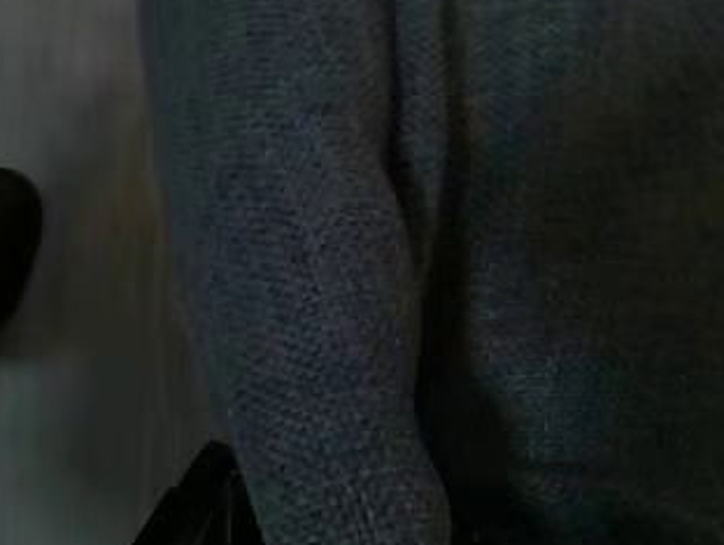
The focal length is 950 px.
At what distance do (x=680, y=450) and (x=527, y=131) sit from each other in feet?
0.131

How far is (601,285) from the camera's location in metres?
0.114

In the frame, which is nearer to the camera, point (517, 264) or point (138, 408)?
point (517, 264)

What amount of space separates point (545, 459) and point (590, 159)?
3.6 cm

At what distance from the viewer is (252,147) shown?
0.290ft

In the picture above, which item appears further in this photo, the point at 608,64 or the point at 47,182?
the point at 47,182

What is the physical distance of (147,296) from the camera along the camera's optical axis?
0.618 metres

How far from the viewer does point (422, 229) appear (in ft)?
0.335

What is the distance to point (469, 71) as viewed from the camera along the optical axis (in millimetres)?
113

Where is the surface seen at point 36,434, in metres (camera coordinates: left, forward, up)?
(0.222, 0.617, -0.110)

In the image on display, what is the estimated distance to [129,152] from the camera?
24.28 inches

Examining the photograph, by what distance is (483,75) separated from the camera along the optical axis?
11.3cm

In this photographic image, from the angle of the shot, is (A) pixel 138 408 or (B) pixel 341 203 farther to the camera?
(A) pixel 138 408

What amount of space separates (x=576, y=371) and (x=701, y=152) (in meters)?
0.032

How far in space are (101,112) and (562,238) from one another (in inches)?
21.56

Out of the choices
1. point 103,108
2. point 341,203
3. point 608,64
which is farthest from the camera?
point 103,108

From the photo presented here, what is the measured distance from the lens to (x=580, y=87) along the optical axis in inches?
4.60

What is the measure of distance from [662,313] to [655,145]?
2.1cm

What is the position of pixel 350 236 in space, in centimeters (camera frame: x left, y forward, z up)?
(0.1, 8.3, 0.3)

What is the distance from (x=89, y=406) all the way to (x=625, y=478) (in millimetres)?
558

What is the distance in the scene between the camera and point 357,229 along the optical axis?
8.4cm

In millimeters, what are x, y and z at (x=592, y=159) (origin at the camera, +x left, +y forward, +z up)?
(-27, 116, 13)

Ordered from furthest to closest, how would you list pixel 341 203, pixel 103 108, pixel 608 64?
pixel 103 108 → pixel 608 64 → pixel 341 203
